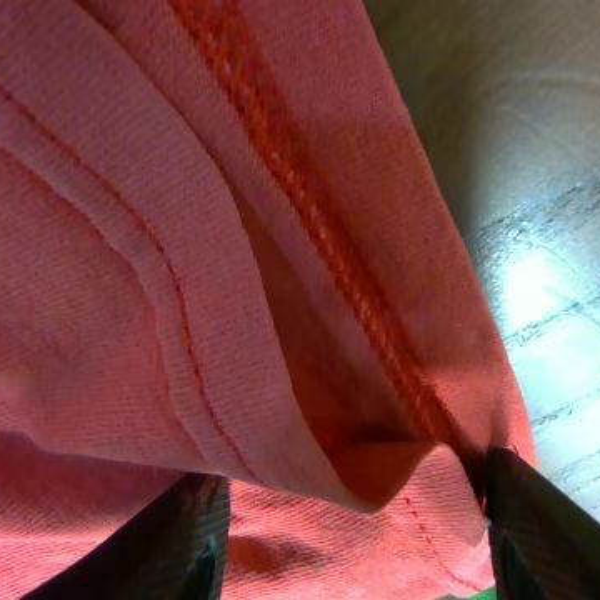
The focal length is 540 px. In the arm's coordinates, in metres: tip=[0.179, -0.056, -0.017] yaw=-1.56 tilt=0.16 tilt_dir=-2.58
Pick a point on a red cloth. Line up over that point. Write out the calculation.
Red cloth: pixel (149, 284)
Going straight down, the gripper lands at: (349, 496)
Gap right in the picture ≈ -0.025 m
Gap up in the picture ≈ 0.046 m
Picture right, in the arm's axes = (cos(yaw), sin(yaw)) = (cos(-1.56), sin(-1.56)) = (0.011, -1.000)
Picture up, in the arm's axes = (-sin(yaw), cos(yaw)) = (1.000, 0.011)
Move = gap right × picture right + gap up × picture up = -0.025 × (0.011, -1.000) + 0.046 × (1.000, 0.011) = (0.046, 0.026) m
New position = tip + move = (0.179, -0.056) + (0.046, 0.026) = (0.225, -0.030) m
Length of the move = √(0.046² + 0.026²) = 0.053 m
Already lined up (within 0.02 m)? 0.053 ≥ 0.02, so no
